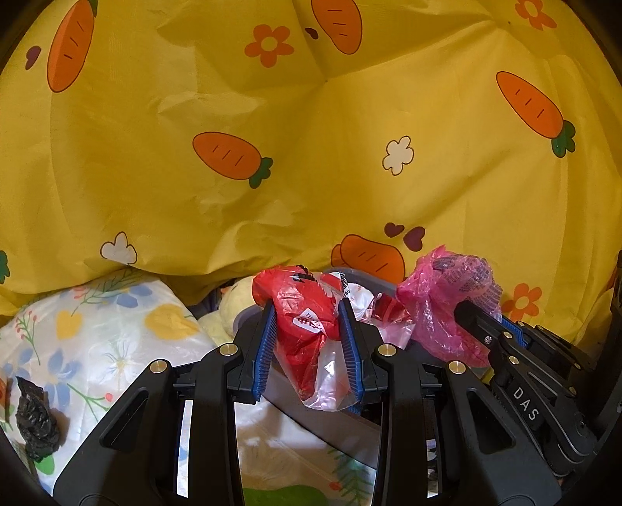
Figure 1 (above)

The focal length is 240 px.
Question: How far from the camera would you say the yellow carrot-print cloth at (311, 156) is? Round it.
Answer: Roughly 46 centimeters.

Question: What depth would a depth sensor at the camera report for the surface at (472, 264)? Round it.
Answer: About 12 centimeters.

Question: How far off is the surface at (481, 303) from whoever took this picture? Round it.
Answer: Looks like 12 centimeters.

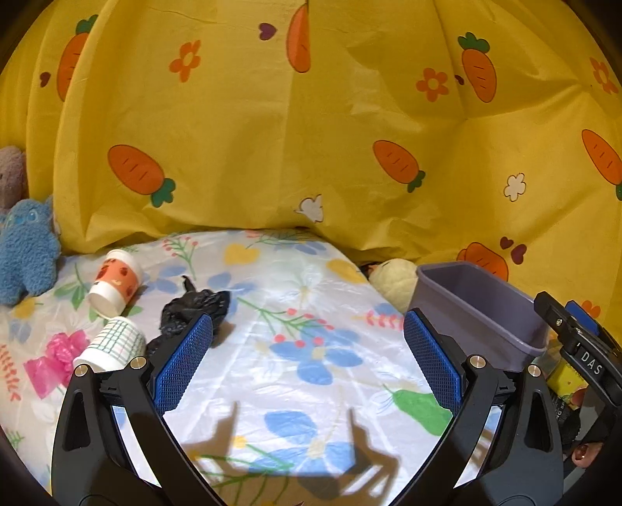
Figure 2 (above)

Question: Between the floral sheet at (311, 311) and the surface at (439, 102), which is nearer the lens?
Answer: Looks like the floral sheet at (311, 311).

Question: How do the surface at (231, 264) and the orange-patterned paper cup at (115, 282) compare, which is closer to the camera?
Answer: The orange-patterned paper cup at (115, 282).

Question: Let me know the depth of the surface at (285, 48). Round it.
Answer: About 25 centimeters.

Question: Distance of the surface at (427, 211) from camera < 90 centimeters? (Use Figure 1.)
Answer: Yes

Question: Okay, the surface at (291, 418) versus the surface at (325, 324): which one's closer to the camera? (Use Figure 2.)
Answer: Pretty sure it's the surface at (291, 418).

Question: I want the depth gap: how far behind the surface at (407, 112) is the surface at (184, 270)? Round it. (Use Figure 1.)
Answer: The gap is 6 centimeters.

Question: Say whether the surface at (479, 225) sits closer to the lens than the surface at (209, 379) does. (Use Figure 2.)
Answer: No

